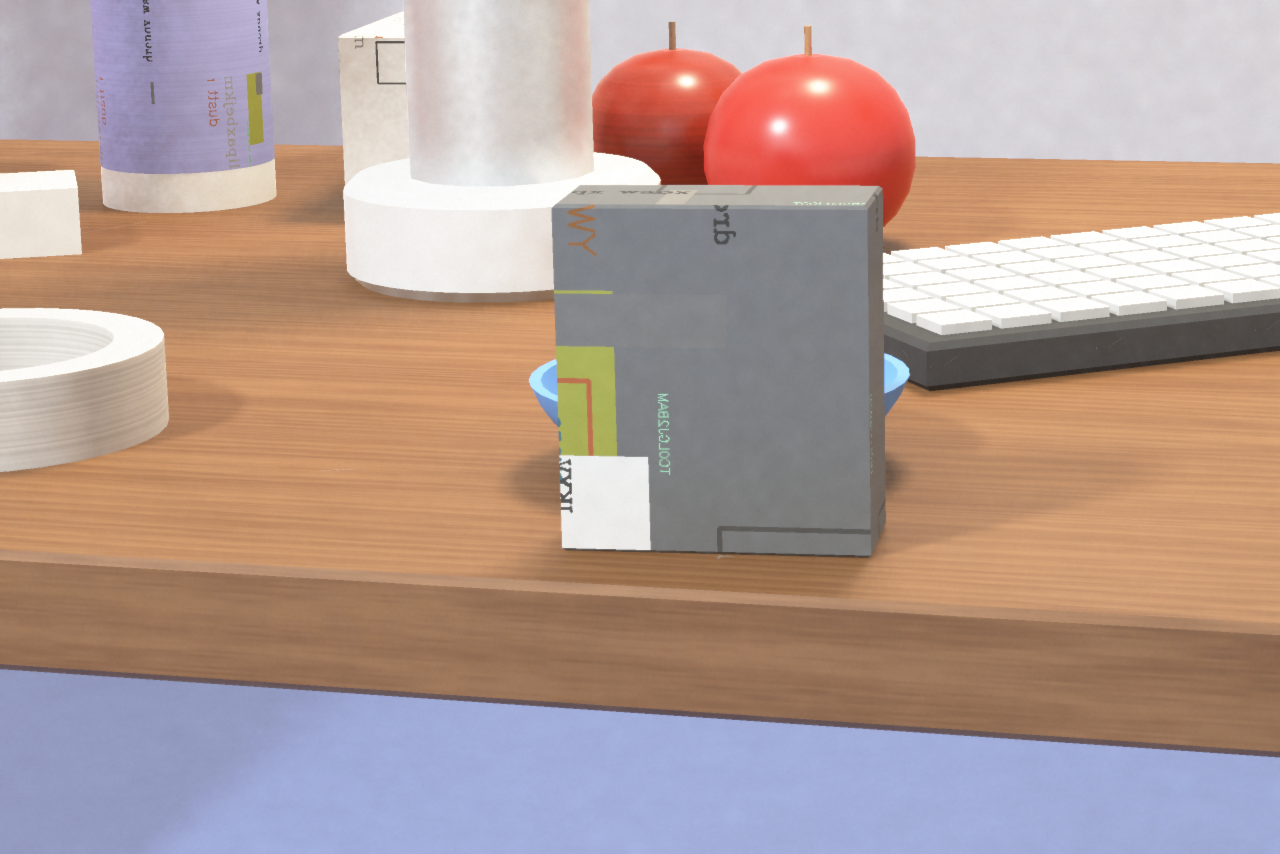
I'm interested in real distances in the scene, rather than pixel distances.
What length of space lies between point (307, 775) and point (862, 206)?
2.731m

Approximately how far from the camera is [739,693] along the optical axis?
75.0 centimetres

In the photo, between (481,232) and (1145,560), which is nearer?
(1145,560)

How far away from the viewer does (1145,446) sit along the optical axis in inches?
34.23

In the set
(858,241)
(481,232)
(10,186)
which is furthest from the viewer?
(10,186)

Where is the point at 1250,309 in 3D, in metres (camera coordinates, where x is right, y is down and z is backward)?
(0.177, -0.034, -0.972)

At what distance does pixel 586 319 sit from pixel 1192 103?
2.771 meters

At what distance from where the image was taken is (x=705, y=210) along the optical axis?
759 mm

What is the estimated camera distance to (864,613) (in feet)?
2.417

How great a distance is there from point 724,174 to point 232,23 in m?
0.235

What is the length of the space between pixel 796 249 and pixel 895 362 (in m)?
0.117

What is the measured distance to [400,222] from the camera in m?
1.083

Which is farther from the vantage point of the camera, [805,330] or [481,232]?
[481,232]

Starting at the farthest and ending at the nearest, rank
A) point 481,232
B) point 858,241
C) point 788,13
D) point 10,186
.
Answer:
point 788,13, point 10,186, point 481,232, point 858,241

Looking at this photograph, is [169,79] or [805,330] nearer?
[805,330]

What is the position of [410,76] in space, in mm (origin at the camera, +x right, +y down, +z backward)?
(-76, -116, -1103)

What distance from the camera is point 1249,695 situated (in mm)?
716

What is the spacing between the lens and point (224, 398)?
0.954 meters

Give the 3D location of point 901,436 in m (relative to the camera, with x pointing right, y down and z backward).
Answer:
(0.069, 0.003, -0.887)

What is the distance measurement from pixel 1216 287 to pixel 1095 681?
0.289 metres

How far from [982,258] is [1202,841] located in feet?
7.271

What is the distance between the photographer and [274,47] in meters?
3.783

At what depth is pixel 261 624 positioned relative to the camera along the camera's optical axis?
781 millimetres
